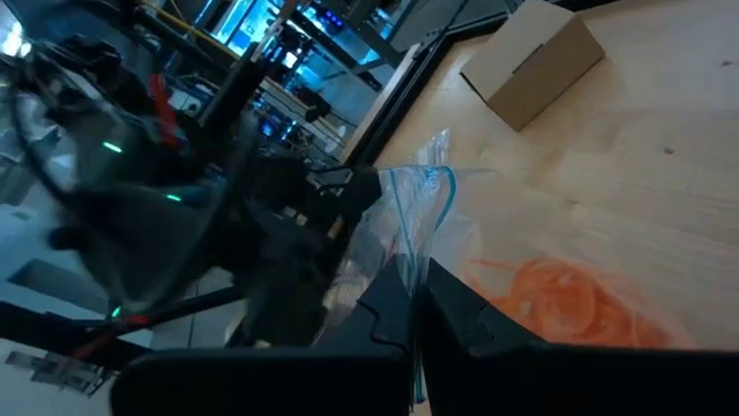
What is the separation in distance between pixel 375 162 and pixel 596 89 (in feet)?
1.20

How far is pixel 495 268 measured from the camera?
31.7 cm

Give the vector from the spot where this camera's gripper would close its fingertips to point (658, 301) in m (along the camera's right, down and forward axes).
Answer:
(0.152, 0.033, 0.101)

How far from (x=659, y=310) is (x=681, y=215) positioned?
0.06 metres

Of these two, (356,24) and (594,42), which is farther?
(356,24)

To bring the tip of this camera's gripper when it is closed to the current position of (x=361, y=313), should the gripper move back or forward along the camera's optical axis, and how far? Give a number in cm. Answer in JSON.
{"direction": "back", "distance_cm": 3.8}

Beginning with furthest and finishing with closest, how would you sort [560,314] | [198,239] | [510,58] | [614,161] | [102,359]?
[102,359]
[510,58]
[614,161]
[560,314]
[198,239]

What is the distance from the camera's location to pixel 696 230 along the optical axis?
0.21m

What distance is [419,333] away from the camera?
0.282 feet

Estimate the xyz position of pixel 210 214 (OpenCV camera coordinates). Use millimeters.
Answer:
(-99, 3, 228)

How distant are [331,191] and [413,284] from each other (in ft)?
1.80

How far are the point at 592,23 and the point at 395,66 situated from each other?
192.5cm

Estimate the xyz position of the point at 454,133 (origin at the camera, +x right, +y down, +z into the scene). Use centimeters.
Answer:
(10.6, -9.9, 48.4)

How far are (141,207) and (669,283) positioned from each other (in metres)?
0.31

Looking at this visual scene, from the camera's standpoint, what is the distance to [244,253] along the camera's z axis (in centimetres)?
27.6

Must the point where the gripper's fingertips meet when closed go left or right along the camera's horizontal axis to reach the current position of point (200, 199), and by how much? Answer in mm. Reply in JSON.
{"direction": "left", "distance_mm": 117}

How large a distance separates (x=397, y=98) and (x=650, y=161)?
1.530 ft

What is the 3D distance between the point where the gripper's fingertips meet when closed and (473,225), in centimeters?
27.1

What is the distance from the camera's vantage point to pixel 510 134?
0.39 metres

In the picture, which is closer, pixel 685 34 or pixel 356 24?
pixel 685 34

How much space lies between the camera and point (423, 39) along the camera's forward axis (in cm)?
70.5

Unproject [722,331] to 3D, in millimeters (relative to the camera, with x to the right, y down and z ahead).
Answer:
(173, 60, 184)

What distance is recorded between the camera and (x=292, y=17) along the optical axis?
239.5 cm

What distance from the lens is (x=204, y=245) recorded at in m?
0.23

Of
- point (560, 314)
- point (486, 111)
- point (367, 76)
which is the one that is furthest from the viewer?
point (367, 76)

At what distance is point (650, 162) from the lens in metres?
0.26
